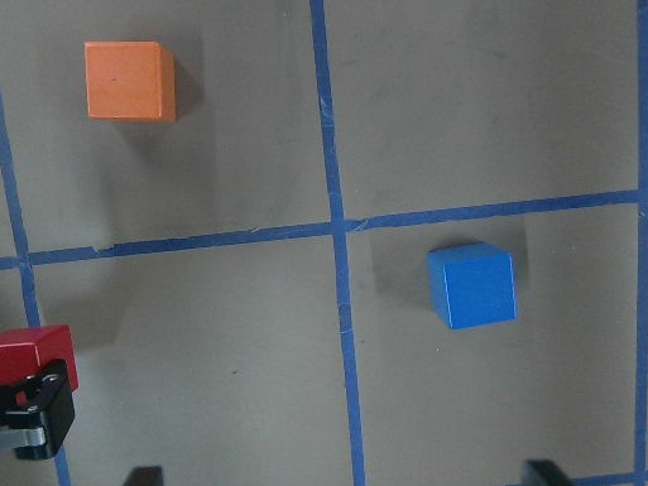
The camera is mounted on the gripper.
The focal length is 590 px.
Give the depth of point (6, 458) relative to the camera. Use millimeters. 469 millimeters
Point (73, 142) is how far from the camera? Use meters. 0.434 meters
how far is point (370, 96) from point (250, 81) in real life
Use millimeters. 89 millimeters
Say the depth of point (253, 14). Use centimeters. 42.8 centimeters
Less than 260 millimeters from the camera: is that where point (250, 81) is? no
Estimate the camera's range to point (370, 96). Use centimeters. 44.2 centimeters
